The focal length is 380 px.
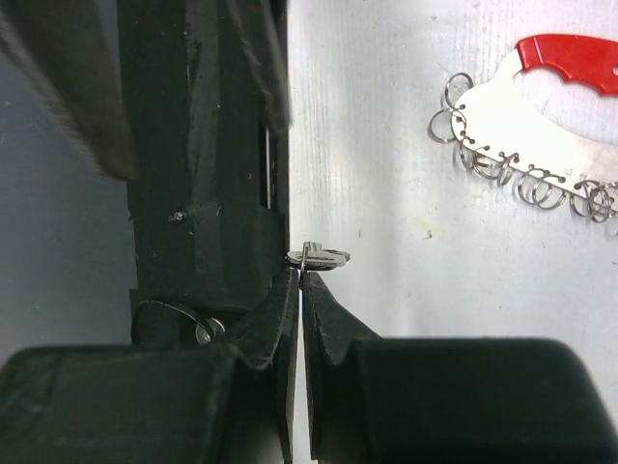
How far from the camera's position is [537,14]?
0.782 ft

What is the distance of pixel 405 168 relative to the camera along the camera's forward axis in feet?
0.893

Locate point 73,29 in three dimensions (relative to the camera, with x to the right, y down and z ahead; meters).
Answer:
(-0.057, -0.049, 0.091)

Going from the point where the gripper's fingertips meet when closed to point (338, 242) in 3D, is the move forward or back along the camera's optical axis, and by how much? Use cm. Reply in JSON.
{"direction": "forward", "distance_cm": 14.4}

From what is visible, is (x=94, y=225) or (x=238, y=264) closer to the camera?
(x=238, y=264)

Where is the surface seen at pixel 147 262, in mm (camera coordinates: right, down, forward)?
(-147, 29, 349)

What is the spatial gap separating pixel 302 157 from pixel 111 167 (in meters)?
0.211

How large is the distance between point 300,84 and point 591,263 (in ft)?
0.771

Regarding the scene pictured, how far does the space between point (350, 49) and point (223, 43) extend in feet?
0.342

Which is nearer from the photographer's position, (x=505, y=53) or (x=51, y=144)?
(x=505, y=53)

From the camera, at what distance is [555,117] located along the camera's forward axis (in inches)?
9.47

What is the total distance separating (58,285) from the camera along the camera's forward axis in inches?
15.30

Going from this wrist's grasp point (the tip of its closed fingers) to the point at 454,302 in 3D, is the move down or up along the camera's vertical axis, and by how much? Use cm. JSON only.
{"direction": "down", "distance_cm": 3.2}

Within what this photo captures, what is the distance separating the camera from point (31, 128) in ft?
1.238

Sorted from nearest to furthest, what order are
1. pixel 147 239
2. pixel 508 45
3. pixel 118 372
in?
pixel 118 372 < pixel 508 45 < pixel 147 239

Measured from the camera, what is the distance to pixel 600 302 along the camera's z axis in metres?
0.243

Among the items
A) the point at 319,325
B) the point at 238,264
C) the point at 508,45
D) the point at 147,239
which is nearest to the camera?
the point at 319,325

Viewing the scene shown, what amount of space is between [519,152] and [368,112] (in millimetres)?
105

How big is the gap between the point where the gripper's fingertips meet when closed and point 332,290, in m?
0.153

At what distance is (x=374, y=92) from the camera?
27.4cm

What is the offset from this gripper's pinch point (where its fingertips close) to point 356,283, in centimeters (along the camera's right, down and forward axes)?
(4.1, 2.2, 14.2)

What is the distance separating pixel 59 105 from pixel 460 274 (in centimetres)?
25.3

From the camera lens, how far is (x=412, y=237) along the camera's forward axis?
275 millimetres

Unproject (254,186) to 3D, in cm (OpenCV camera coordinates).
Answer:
(-4.3, -3.6, 31.0)

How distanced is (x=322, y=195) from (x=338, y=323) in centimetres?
20.9

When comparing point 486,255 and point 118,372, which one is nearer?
point 118,372

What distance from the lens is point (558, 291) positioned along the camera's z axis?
250 millimetres
